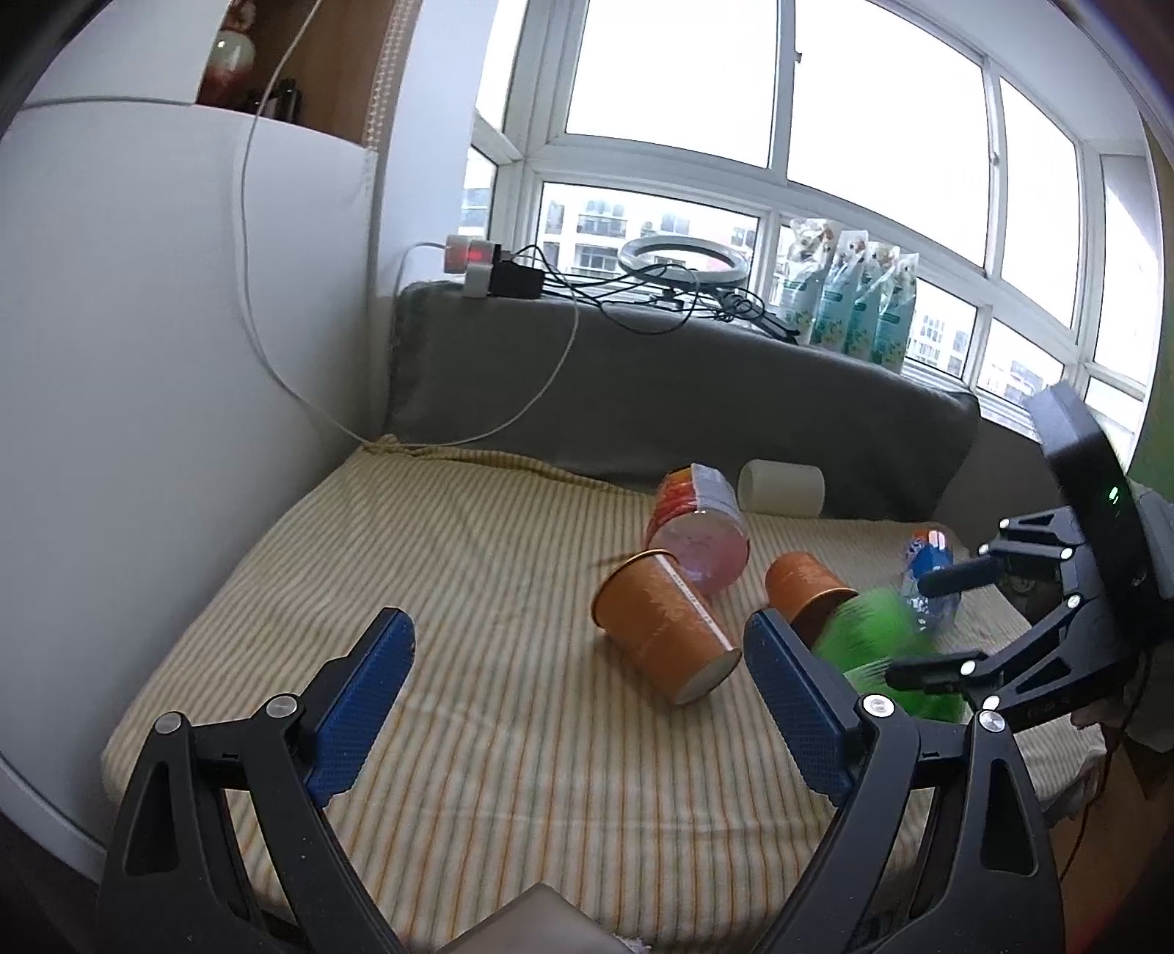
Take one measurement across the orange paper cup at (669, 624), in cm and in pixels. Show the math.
Real size: about 5.7 cm
Endpoints: (630, 661), (700, 596)
Apparent size = sqrt((700 - 630)^2 + (661 - 596)^2) = 96 px
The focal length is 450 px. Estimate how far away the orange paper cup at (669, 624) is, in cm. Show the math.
Distance from the camera = focal length * real size / apparent size = 450 * 5.7 / 96 = 26.7 cm
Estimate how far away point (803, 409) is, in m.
0.508
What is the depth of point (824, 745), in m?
0.064
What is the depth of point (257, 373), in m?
0.340
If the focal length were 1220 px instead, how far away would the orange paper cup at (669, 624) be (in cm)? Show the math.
Distance from the camera = focal length * real size / apparent size = 1220 * 5.7 / 96 = 72.4 cm
